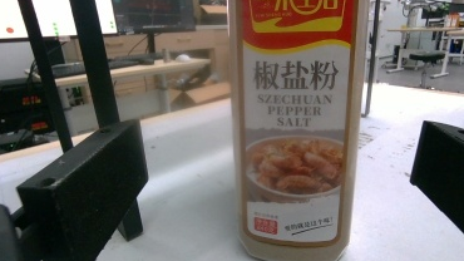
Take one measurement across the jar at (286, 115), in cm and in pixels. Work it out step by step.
Physical span ~ 6.6 cm
Endpoints: (232, 113), (359, 118)
Span in the image = sqrt((359 - 232)**2 + (118 - 113)**2) = 127 px
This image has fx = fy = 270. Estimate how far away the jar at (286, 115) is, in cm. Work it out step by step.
Depth = focal length * physical span / span in the image = 270 * 6.6 / 127 = 14.0 cm
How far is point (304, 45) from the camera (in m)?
0.128
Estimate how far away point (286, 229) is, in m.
0.157
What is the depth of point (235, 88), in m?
0.145
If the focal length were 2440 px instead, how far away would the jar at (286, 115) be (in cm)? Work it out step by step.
Depth = focal length * physical span / span in the image = 2440 * 6.6 / 127 = 126.8 cm
